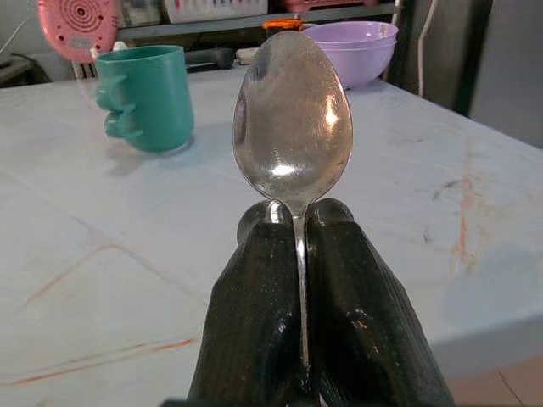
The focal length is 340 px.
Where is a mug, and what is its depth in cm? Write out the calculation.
Pixel: (144, 93)
Edge pixels: (100, 106), (188, 93)
Apparent span = sqrt((188 - 100)^2 + (106 - 93)^2) = 89 px
True span ≈ 8.4 cm
Distance from the camera = focal length * true span / apparent span = 340 * 8.4 / 89 = 32.1 cm
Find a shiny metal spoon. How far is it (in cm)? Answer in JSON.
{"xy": [293, 126], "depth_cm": 11.3}
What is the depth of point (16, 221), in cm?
26.5
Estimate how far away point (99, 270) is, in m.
0.211
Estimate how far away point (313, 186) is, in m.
0.111
